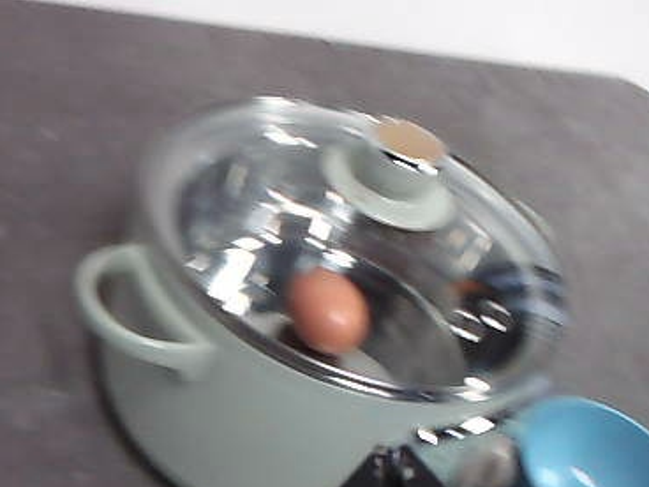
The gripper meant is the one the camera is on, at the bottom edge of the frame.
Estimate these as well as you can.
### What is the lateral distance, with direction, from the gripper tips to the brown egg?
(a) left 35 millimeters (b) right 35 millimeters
a

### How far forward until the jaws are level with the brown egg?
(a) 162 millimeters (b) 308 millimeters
b

